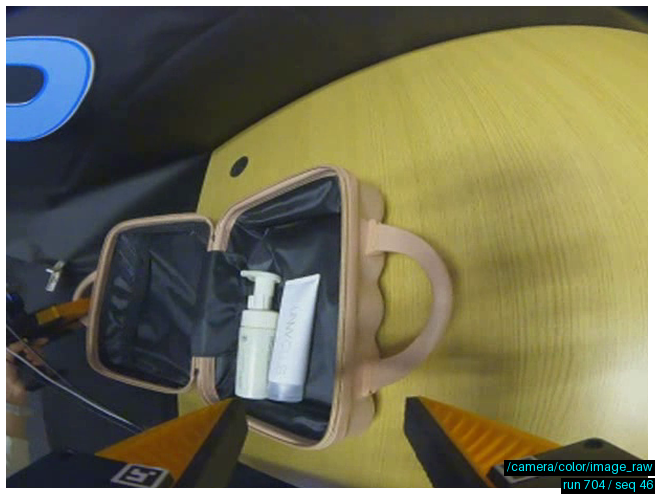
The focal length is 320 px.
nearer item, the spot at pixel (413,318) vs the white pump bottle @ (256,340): The spot at pixel (413,318).
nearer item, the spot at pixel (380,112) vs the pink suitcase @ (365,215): The pink suitcase @ (365,215).
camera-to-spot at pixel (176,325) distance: 0.448 metres.
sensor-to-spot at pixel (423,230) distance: 0.305 metres.
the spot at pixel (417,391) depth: 0.255 metres.
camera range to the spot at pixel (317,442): 0.246 metres.
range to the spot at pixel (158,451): 0.076 metres.
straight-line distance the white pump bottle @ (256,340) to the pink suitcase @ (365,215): 0.204 metres.
